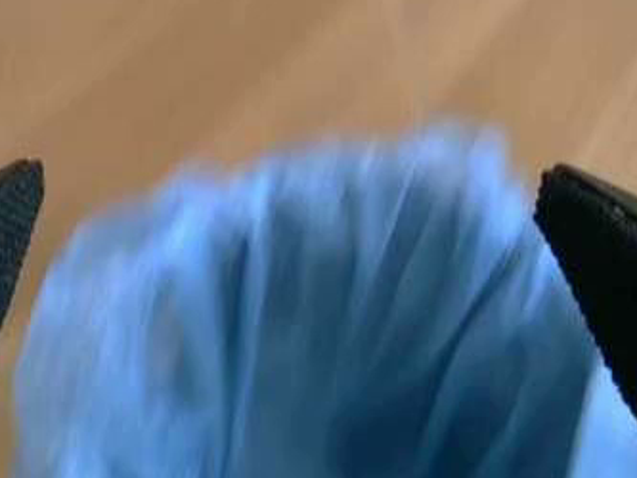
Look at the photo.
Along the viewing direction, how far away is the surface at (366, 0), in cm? The camera is 68.5 cm from the surface at (366, 0).
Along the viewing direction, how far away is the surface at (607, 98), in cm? It's roughly 65.7 cm from the lens.
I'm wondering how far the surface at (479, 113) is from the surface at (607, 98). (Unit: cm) About 13.4 cm.
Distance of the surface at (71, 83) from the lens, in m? It's about 0.593 m away.
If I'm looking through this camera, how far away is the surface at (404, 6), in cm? Around 68.7 cm.
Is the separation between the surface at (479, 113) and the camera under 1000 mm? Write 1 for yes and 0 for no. 1
